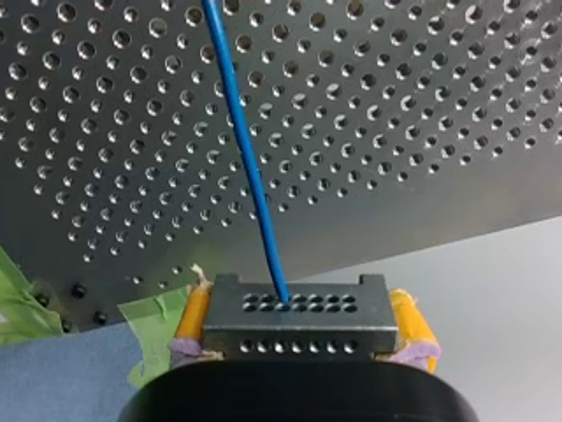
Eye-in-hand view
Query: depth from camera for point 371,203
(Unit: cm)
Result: About 35.2 cm.
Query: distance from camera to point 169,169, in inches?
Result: About 13.0 in.
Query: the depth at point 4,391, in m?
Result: About 0.537 m.
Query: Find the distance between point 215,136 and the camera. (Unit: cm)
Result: About 31.7 cm.
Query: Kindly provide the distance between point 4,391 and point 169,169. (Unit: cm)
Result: About 36.0 cm.
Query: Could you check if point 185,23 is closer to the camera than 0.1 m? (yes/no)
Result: No.
